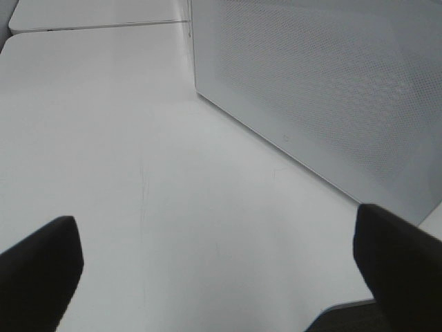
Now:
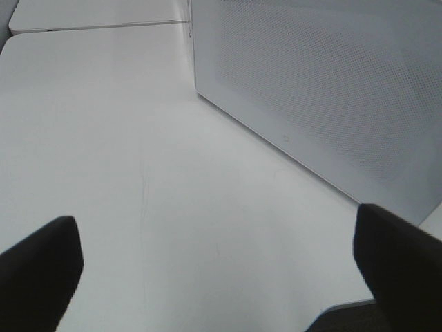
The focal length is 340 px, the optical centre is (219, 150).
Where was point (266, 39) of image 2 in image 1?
[267, 39]
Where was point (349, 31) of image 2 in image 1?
[350, 32]
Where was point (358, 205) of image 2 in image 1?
[358, 205]
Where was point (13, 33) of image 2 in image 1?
[13, 33]
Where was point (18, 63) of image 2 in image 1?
[18, 62]
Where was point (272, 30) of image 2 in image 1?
[273, 30]
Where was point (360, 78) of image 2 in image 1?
[360, 79]
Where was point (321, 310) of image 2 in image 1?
[321, 310]
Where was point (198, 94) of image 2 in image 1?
[198, 94]
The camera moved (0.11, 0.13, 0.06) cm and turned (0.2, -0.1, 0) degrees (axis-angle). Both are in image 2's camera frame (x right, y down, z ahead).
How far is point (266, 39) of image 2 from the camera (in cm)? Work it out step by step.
Match in image 1: (267, 39)
Lens distortion: small
Without the rotation = (267, 39) rotated by (-0.2, 0.1, 0) degrees = (268, 40)
Parallax in x = 268 − 266 = 2 px, too small to triangulate
Depth ≈ 36.9 cm
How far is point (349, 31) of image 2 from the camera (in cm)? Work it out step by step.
Match in image 1: (350, 32)
Lens distortion: small
Without the rotation = (350, 32) rotated by (-0.2, 0.1, 0) degrees = (351, 33)
Parallax in x = 351 − 349 = 2 px, too small to triangulate
Depth ≈ 29.2 cm
